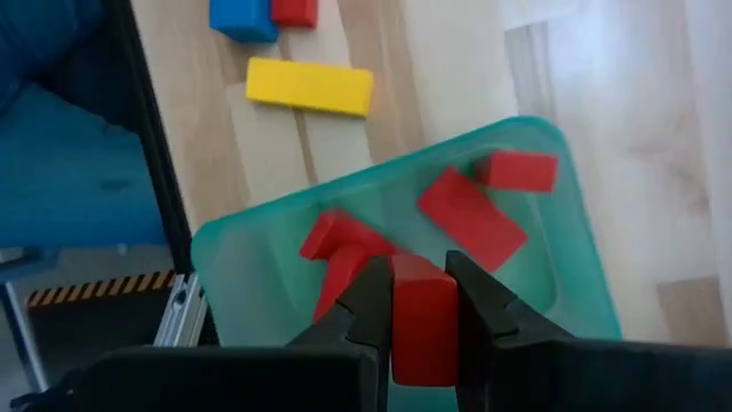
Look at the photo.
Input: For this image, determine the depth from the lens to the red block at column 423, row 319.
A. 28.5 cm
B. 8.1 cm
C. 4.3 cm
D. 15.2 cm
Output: B
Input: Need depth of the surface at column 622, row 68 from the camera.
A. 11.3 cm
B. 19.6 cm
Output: B
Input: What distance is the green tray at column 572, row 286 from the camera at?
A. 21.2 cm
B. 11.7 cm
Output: A
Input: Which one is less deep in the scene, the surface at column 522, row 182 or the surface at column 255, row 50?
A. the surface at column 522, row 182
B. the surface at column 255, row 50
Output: A
